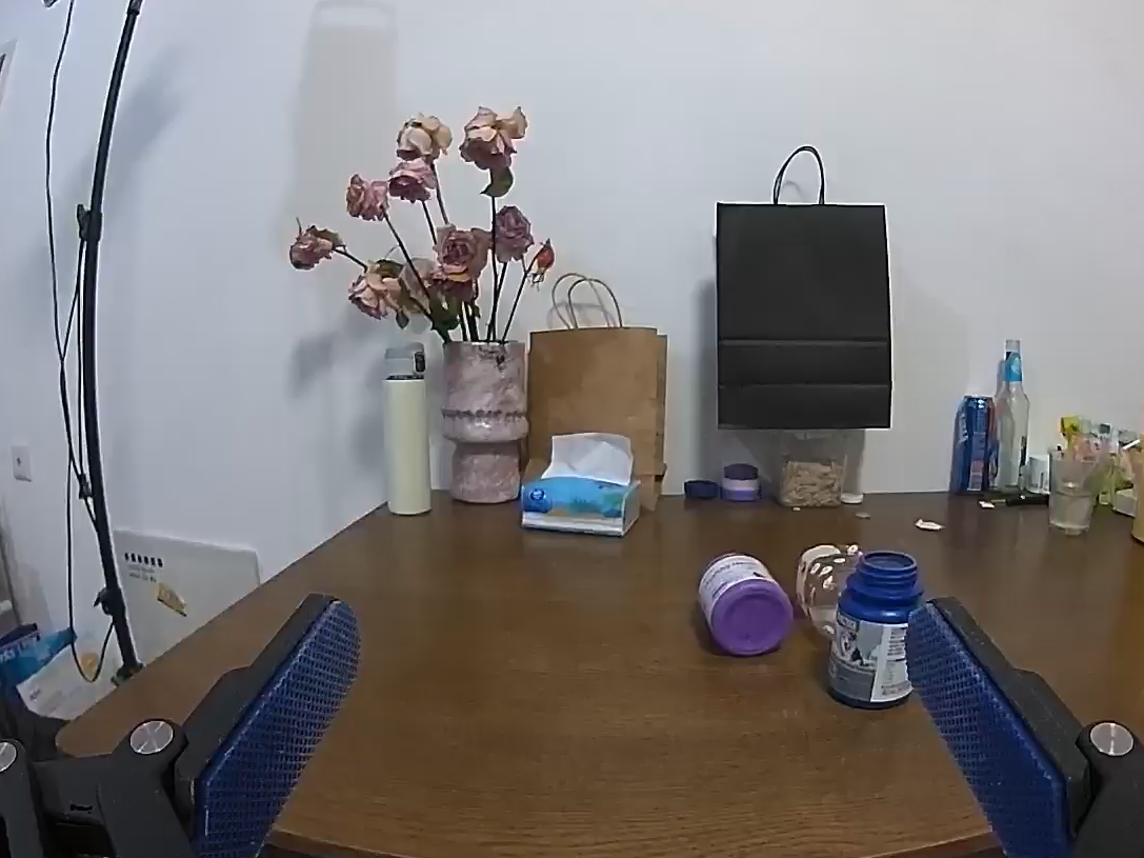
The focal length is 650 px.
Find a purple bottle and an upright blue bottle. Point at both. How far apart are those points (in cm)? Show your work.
Purple bottle: pixel (743, 605), depth ≈ 46.4 cm
Upright blue bottle: pixel (872, 632), depth ≈ 37.7 cm
Gap in the image plane ≈ 7.0 cm
Depth gap = 46.4 − 37.7 = 8.7 cm
Total distance = √(gap in the image plane² + depth gap²) = √(7.0² + 8.7²) = 11.2 cm
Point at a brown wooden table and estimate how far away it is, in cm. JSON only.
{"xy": [530, 690], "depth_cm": 42.0}
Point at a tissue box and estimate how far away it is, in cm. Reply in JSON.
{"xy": [580, 497], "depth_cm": 79.9}
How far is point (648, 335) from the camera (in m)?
0.95
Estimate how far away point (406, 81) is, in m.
0.98
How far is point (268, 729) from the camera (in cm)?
7.4
